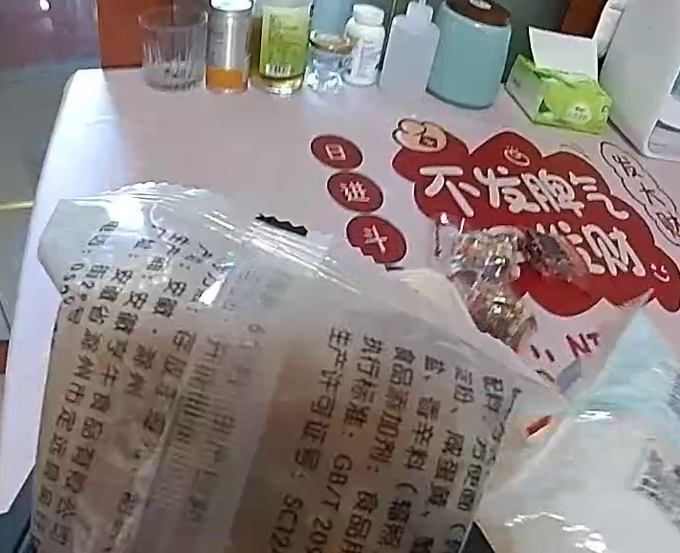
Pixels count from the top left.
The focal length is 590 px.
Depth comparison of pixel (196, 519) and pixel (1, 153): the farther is pixel (1, 153).
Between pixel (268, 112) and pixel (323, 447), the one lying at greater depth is pixel (268, 112).
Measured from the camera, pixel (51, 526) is 7 cm away.
